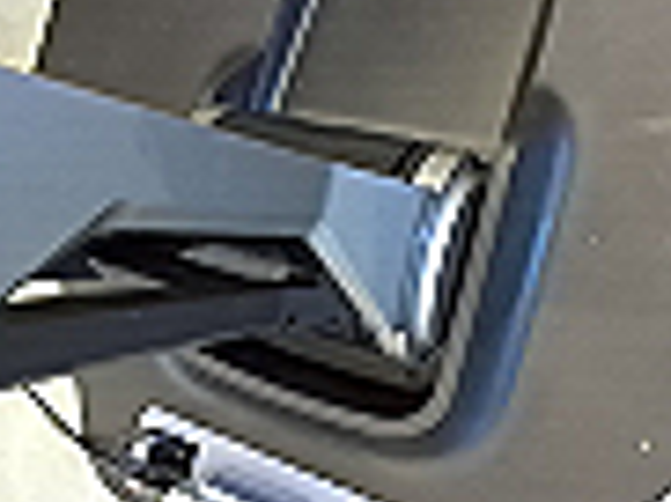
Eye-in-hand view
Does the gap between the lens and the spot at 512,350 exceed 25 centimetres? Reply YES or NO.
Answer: YES
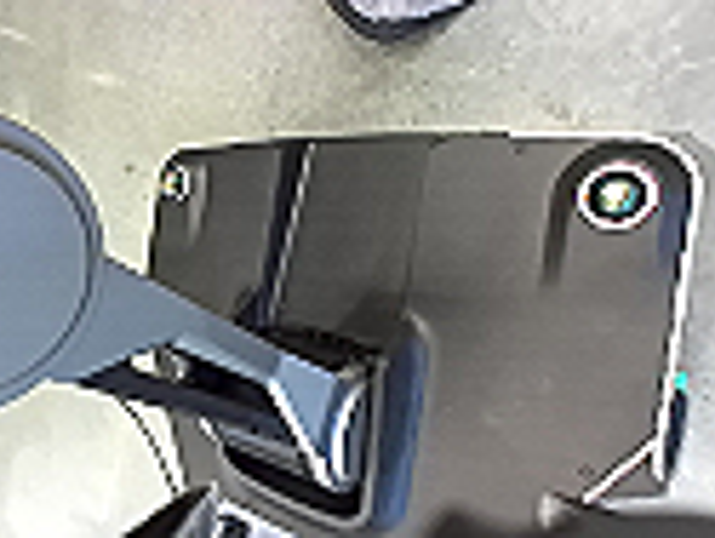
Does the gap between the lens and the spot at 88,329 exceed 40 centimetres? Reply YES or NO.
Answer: NO
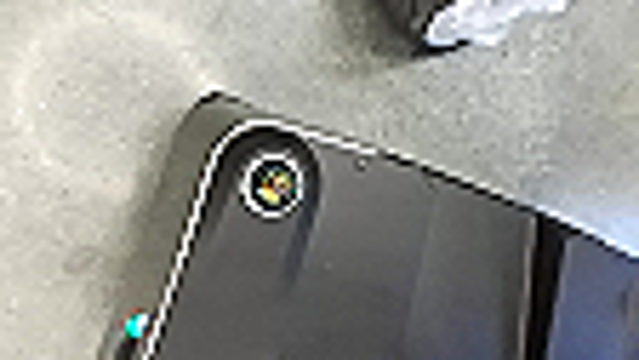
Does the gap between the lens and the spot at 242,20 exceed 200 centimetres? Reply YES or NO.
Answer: NO
